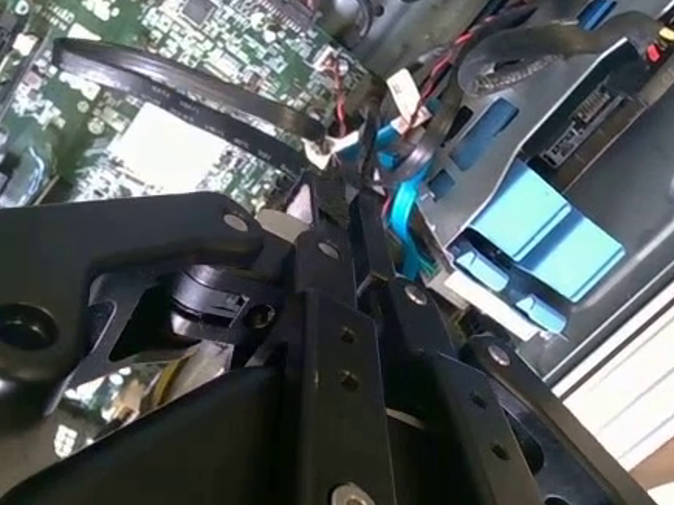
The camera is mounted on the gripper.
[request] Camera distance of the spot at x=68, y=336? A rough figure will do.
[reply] 3 inches.
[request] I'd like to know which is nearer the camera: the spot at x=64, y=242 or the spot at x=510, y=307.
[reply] The spot at x=64, y=242.
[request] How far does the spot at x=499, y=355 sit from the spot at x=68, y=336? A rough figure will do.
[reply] 3 inches.
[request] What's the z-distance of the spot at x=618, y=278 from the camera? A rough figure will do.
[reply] 9 inches.
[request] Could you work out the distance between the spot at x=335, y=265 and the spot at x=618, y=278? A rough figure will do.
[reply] 6 inches.
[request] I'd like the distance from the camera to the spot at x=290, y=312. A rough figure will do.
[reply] 4 inches.
